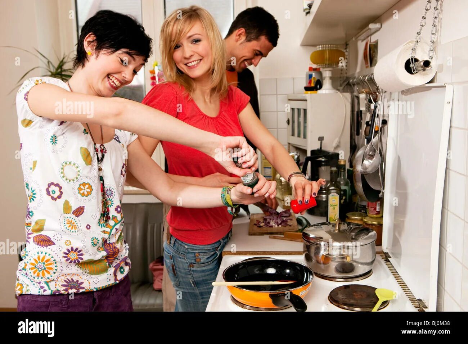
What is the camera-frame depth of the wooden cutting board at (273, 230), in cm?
163.4
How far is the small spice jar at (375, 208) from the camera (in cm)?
144.4
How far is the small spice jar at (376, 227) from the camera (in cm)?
142.9
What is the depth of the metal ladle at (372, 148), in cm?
134.8
